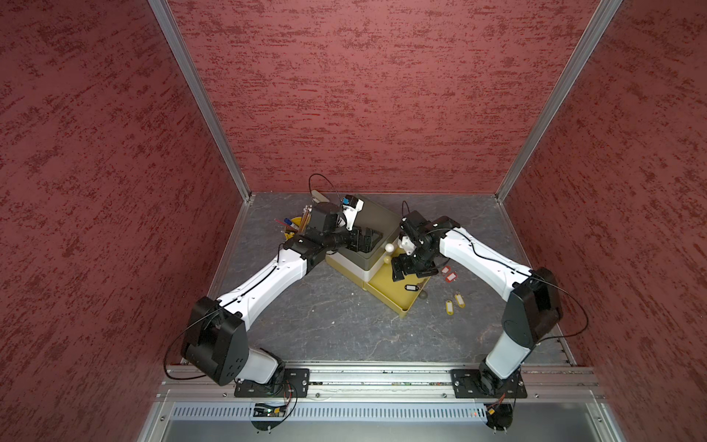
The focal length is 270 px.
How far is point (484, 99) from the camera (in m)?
0.925
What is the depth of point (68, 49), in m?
0.506
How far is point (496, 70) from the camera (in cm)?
85.0
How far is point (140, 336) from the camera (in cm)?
68.0
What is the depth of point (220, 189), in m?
1.058
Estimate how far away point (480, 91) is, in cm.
90.2
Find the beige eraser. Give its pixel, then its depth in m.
(315, 195), 1.184 m
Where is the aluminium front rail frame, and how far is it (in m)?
(337, 392), 0.744 m
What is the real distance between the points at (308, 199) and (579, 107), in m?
1.029
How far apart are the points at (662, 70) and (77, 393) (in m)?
1.417
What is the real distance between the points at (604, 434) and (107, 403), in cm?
121.5
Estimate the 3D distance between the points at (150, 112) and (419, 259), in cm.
81.2
